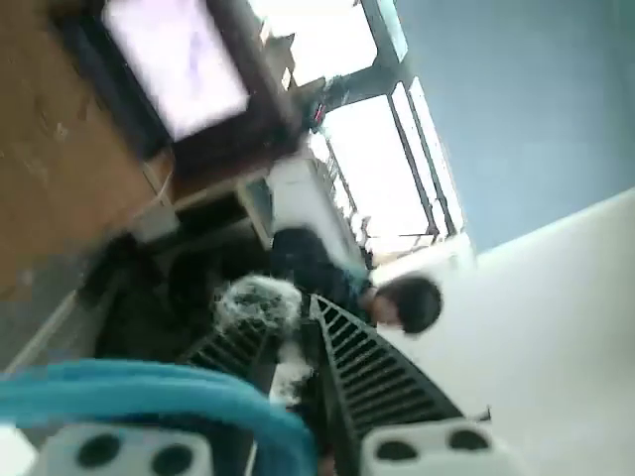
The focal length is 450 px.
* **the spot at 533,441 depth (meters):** 2.23
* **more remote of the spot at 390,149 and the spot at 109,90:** spot at 390,149
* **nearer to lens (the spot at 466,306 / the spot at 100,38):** spot at 100,38
